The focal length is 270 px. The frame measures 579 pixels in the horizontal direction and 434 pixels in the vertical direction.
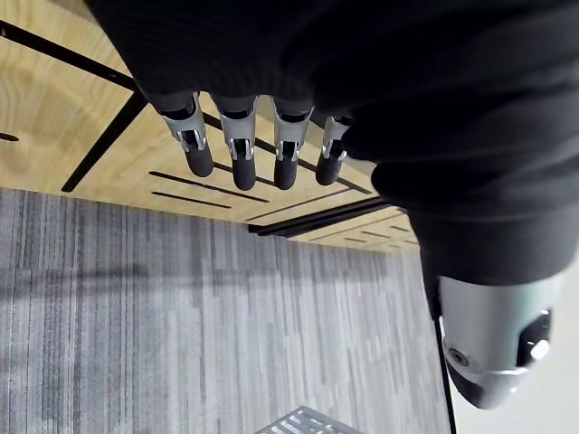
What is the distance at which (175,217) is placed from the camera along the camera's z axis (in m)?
0.77

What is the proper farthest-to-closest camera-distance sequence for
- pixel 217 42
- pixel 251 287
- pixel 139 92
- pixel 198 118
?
pixel 251 287 > pixel 139 92 > pixel 198 118 > pixel 217 42

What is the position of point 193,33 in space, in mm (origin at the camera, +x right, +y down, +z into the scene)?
(-24, -43, 62)

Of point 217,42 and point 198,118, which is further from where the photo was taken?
point 198,118

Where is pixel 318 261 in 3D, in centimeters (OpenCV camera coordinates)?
(9.5, 15.7, 120.5)

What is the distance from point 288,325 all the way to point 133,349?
510mm

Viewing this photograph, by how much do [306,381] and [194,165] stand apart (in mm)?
1066

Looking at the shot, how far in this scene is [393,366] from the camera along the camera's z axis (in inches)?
62.20

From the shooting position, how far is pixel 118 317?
0.64m

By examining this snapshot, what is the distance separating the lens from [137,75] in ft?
0.26

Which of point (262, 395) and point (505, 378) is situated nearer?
point (505, 378)

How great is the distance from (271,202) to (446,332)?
0.70 m

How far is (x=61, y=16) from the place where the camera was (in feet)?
0.65

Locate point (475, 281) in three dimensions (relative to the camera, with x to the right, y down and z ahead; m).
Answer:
(0.044, 0.014, 0.067)

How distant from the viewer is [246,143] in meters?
0.15

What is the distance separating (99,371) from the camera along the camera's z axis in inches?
23.23

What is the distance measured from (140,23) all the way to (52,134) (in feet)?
1.33

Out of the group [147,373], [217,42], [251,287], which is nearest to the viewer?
[217,42]

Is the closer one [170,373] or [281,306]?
[170,373]

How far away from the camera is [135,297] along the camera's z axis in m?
0.67

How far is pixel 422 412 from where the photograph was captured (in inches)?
69.72

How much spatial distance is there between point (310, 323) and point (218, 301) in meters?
0.43

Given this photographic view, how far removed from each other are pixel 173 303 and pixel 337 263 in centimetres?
78.3
